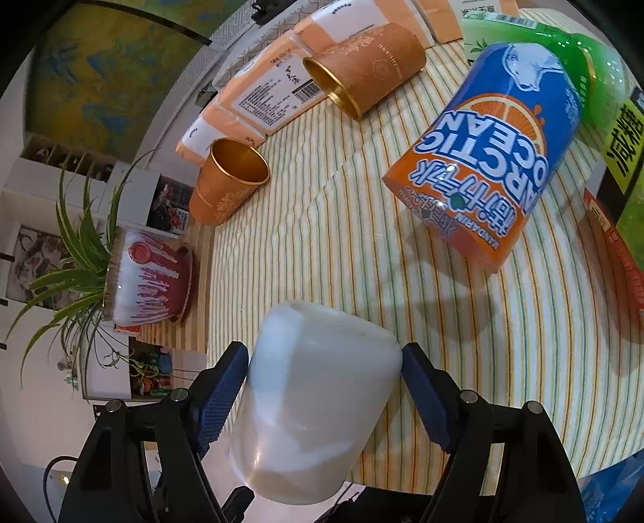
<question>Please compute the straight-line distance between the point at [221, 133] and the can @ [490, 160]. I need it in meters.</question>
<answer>The Euclidean distance from the point at [221, 133] to the can @ [490, 160] measures 0.294 m.</answer>
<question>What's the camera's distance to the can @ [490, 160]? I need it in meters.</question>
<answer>The distance from the camera to the can @ [490, 160] is 0.065 m.</answer>
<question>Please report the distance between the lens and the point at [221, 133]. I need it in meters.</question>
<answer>From the lens, the point at [221, 133] is about 0.249 m away.</answer>
